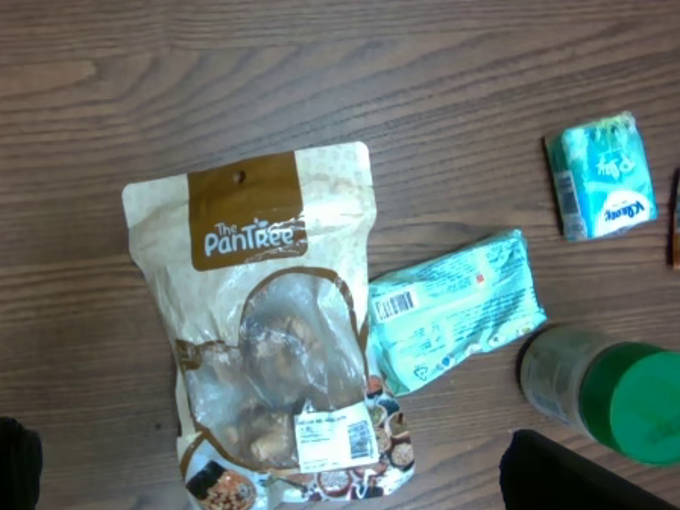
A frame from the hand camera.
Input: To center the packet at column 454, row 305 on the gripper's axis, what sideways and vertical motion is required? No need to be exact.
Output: Right 12 cm; down 9 cm
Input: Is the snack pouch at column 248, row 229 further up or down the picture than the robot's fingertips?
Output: Up
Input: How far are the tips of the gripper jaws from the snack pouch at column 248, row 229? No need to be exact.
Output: About 20 cm
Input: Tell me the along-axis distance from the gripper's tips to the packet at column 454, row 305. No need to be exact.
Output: About 21 cm
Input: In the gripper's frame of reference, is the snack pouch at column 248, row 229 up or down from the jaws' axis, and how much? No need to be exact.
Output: Down 3 cm
